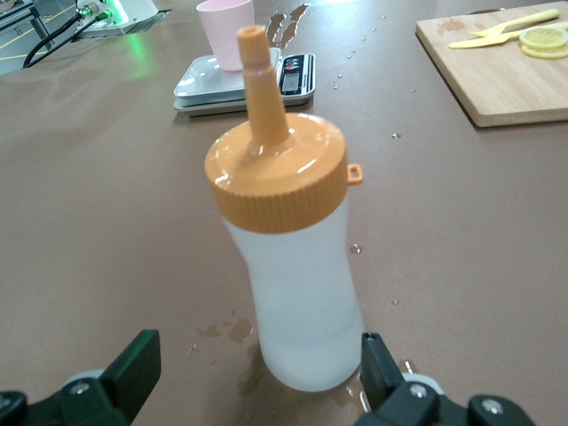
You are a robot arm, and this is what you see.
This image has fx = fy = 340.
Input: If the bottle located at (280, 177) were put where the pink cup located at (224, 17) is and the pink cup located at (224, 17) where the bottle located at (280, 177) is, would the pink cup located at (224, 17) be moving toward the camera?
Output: yes
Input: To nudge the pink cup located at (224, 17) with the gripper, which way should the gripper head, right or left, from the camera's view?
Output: left
